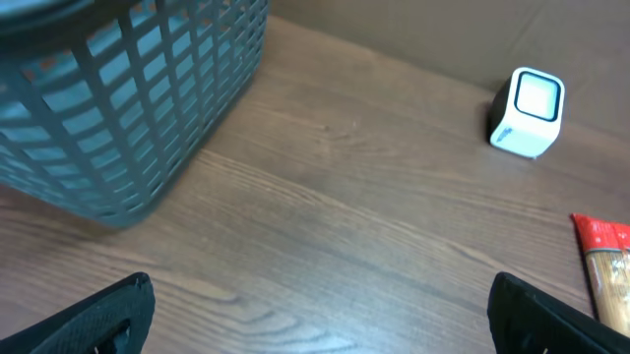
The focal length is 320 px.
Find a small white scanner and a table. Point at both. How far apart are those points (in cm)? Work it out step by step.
Small white scanner: at (529, 111), depth ≈ 50.2 cm
Table: at (325, 245), depth ≈ 38.7 cm
Offset in the image plane ≈ 37.6 cm
Depth offset = 50.2 - 38.7 = 11.5 cm
Total distance = sqrt(offset in the image plane^2 + depth offset^2) = sqrt(37.6^2 + 11.5^2) = 39.3 cm
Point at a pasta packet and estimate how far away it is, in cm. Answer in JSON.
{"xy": [605, 265], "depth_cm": 40.5}
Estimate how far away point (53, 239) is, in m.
0.340
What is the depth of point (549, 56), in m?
0.559
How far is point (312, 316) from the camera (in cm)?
33.8
